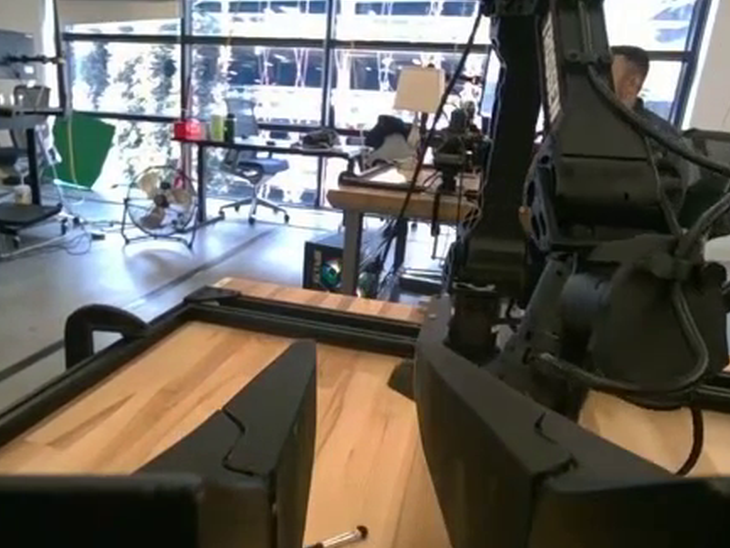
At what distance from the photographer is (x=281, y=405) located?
2.97 inches

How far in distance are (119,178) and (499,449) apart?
4.894m

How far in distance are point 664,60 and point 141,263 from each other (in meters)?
3.598

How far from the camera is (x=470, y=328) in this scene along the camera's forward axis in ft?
2.073

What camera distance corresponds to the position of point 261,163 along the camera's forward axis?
4281 millimetres

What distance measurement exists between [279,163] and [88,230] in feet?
5.093

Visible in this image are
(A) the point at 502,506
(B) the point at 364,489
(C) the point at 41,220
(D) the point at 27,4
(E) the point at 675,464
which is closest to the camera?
(A) the point at 502,506

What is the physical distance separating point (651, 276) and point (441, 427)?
0.256m

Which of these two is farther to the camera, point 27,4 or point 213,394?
point 27,4

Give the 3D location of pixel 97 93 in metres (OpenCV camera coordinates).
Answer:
(-2.269, -1.526, 4.443)

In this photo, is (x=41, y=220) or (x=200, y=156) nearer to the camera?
(x=41, y=220)

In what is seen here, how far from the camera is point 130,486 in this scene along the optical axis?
1.35 inches

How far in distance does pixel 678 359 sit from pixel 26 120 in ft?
13.743

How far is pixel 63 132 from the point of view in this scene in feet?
14.463

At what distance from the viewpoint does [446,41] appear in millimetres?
3865

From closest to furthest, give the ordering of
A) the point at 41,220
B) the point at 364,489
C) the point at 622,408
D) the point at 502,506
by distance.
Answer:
1. the point at 502,506
2. the point at 364,489
3. the point at 622,408
4. the point at 41,220

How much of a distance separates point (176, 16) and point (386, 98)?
6.016 ft

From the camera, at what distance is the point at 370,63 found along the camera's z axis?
13.151ft

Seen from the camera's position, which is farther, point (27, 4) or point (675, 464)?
point (27, 4)

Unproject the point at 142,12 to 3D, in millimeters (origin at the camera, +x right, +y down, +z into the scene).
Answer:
(-1804, -2121, 4280)

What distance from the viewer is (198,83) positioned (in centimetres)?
428.8

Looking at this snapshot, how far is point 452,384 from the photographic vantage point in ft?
0.283

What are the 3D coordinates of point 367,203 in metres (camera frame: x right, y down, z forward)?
(0.005, -0.234, 1.836)
